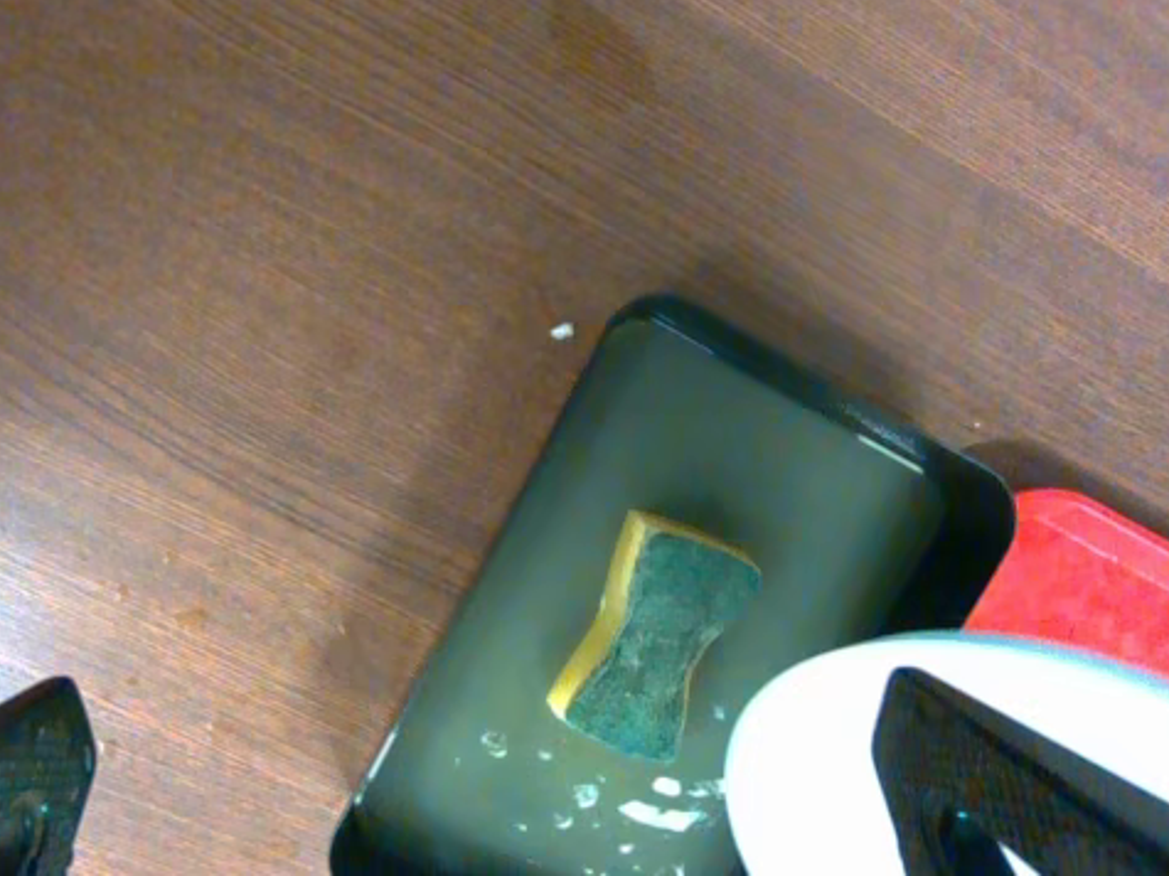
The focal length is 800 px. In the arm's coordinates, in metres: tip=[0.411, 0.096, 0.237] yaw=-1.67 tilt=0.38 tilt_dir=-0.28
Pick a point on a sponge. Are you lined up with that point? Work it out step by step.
Sponge: at (680, 589)
Spot straight below the gripper: (446, 467)
Error right in the image ~ 0.094 m
Error up in the image ~ -0.047 m
Image right, in the arm's axes = (cos(yaw), sin(yaw)) = (cos(-1.67), sin(-1.67)) = (-0.099, -0.995)
Image up, in the arm's axes = (-sin(yaw), cos(yaw)) = (0.995, -0.099)
Move = error right * image right + error up * image up = 0.094 * (-0.099, -0.995) + (-0.047) * (0.995, -0.099) = (-0.056, -0.089) m
Target = tip + move = (0.411, 0.096) + (-0.056, -0.089) = (0.355, 0.007) m
Distance to move = sqrt((-0.056)**2 + (-0.089)**2) = 0.105 m
Lined up (within 0.02 m)? 0.105 >= 0.02, so no
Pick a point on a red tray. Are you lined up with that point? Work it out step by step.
Red tray: at (1096, 589)
Spot straight below the gripper: (446, 467)
Error right in the image ~ 0.300 m
Error up in the image ~ -0.058 m
Image right, in the arm's axes = (cos(yaw), sin(yaw)) = (cos(-1.67), sin(-1.67)) = (-0.099, -0.995)
Image up, in the arm's axes = (-sin(yaw), cos(yaw)) = (0.995, -0.099)
Move = error right * image right + error up * image up = 0.300 * (-0.099, -0.995) + (-0.058) * (0.995, -0.099) = (-0.087, -0.293) m
Target = tip + move = (0.411, 0.096) + (-0.087, -0.293) = (0.324, -0.197) m
Distance to move = sqrt((-0.087)**2 + (-0.293)**2) = 0.306 m
Lined up (within 0.02 m)? 0.306 >= 0.02, so no
